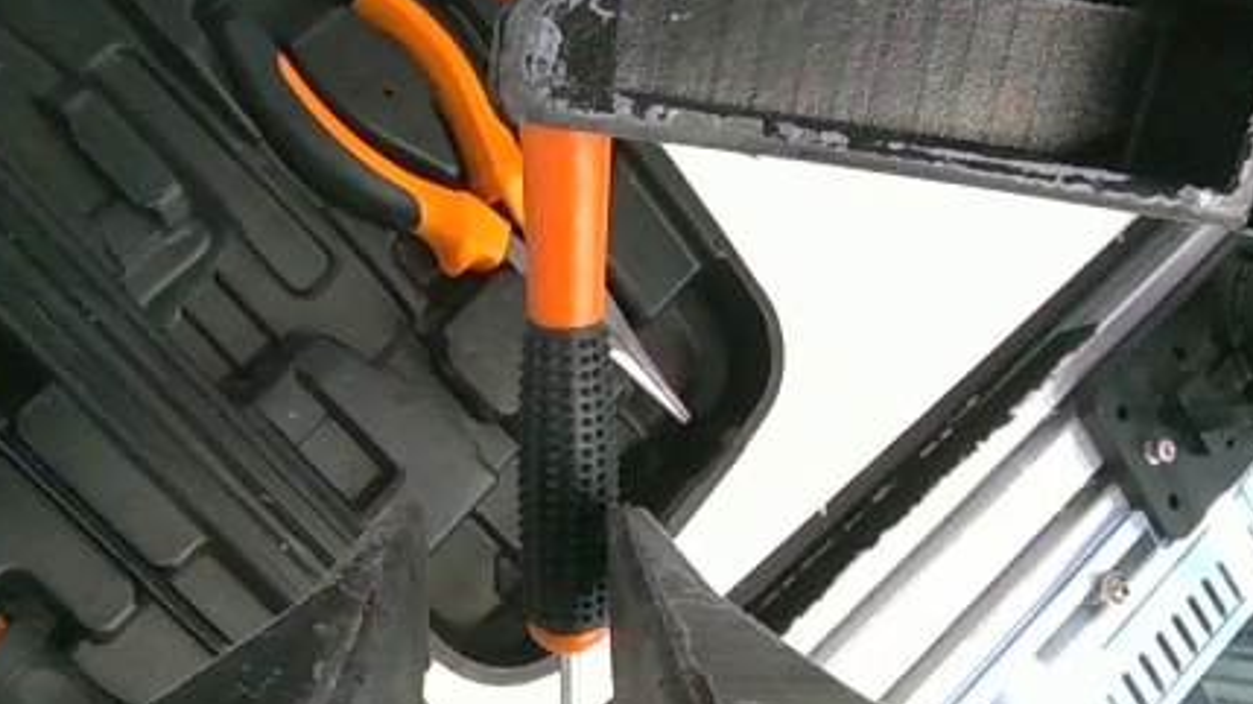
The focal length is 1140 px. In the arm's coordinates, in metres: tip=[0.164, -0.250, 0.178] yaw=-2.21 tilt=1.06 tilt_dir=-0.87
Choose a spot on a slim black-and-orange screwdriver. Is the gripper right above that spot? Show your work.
Slim black-and-orange screwdriver: at (571, 439)
Spot straight below the gripper: (514, 538)
Error right in the image ≈ 0.002 m
Error up in the image ≈ 0.012 m
Image right, in the arm's axes = (cos(yaw), sin(yaw)) = (cos(-2.21), sin(-2.21)) = (-0.597, -0.803)
Image up, in the arm's axes = (-sin(yaw), cos(yaw)) = (0.803, -0.597)
Move = error right × image right + error up × image up = 0.002 × (-0.597, -0.803) + 0.012 × (0.803, -0.597) = (0.008, -0.009) m
Goal = tip + move = (0.164, -0.250) + (0.008, -0.009) = (0.172, -0.259) m
Distance to move = √(0.008² + (-0.009)²) = 0.012 m
Lined up (within 0.02 m)? 0.012 < 0.02, so yes
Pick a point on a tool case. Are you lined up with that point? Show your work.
Tool case: at (240, 366)
Spot straight below the gripper: (514, 538)
Error right in the image ≈ -0.014 m
Error up in the image ≈ 0.047 m
Image right, in the arm's axes = (cos(yaw), sin(yaw)) = (cos(-2.21), sin(-2.21)) = (-0.597, -0.803)
Image up, in the arm's axes = (-sin(yaw), cos(yaw)) = (0.803, -0.597)
Move = error right × image right + error up × image up = -0.014 × (-0.597, -0.803) + 0.047 × (0.803, -0.597) = (0.046, -0.017) m
Goal = tip + move = (0.164, -0.250) + (0.046, -0.017) = (0.210, -0.267) m
Distance to move = √(0.046² + (-0.017)²) = 0.049 m
Lined up (within 0.02 m)? 0.049 ≥ 0.02, so no
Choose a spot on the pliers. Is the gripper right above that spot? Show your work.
Pliers: at (468, 232)
Spot straight below the gripper: (514, 538)
Error right in the image ≈ 0.042 m, ignoring height (the point only appears left of the landing spot because of the viewpoint)
Error up in the image ≈ 0.083 m
Image right, in the arm's axes = (cos(yaw), sin(yaw)) = (cos(-2.21), sin(-2.21)) = (-0.597, -0.803)
Image up, in the arm's axes = (-sin(yaw), cos(yaw)) = (0.803, -0.597)
Move = error right × image right + error up × image up = 0.042 × (-0.597, -0.803) + 0.083 × (0.803, -0.597) = (0.042, -0.083) m
Goal = tip + move = (0.164, -0.250) + (0.042, -0.083) = (0.206, -0.333) m
Distance to move = √(0.042² + (-0.083)²) = 0.093 m
Lined up (within 0.02 m)? 0.093 ≥ 0.02, so no
